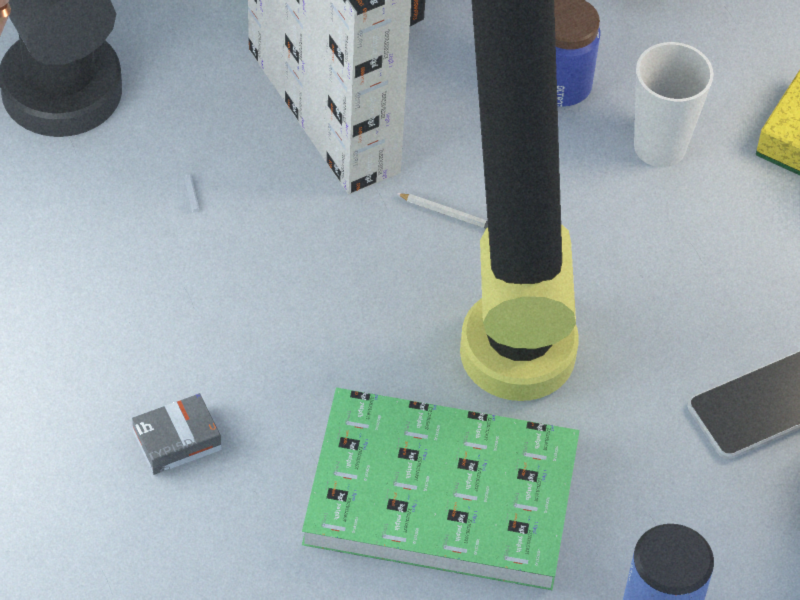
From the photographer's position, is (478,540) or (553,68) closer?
(553,68)

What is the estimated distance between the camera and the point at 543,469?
2191 millimetres

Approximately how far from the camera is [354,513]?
215.9cm

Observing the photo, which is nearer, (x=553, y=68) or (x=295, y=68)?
(x=553, y=68)

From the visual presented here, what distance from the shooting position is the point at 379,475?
218.1cm

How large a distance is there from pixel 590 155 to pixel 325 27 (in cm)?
32.3

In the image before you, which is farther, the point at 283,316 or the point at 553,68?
the point at 283,316

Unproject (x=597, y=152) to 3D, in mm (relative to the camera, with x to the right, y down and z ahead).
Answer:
(193, -144, 2429)

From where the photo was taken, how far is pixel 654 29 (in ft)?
8.28

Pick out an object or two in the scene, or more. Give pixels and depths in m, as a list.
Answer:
- pencil [445,210]: 2.372 m
- box [176,433]: 2.196 m

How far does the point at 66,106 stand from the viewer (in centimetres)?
239.2

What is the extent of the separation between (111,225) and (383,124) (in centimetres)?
27.6

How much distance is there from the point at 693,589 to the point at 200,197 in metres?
0.65

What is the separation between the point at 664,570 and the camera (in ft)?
6.65

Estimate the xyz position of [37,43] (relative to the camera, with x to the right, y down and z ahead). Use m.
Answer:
(-0.334, -0.236, 2.297)

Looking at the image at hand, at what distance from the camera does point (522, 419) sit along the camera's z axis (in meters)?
2.25

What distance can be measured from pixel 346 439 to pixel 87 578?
0.844ft

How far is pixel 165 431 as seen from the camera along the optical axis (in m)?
2.20
